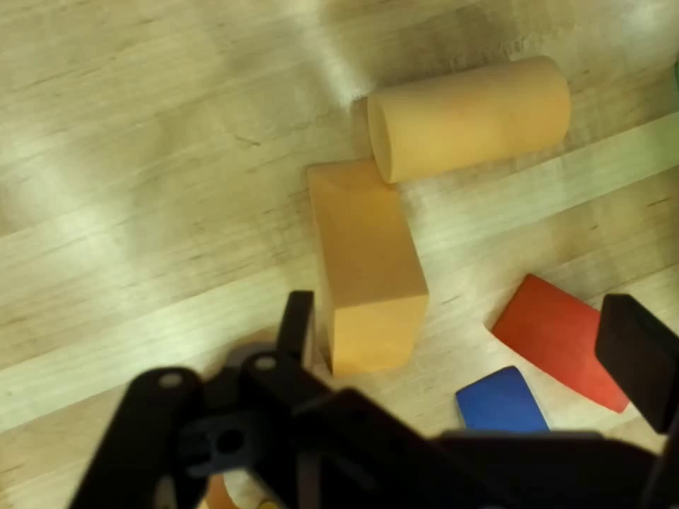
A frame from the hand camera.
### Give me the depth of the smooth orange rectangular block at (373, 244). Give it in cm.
Its depth is about 20.5 cm.

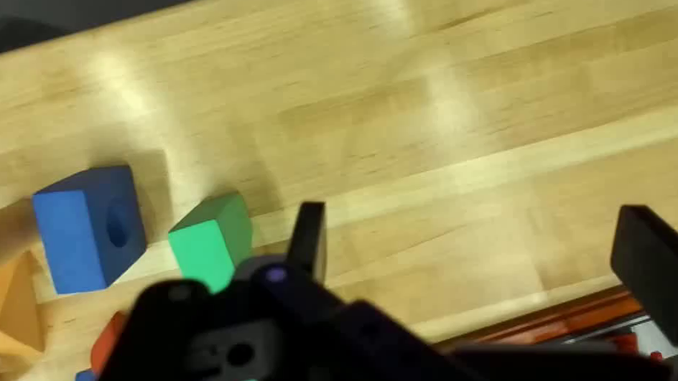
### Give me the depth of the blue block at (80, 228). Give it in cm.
Its depth is about 37.2 cm.

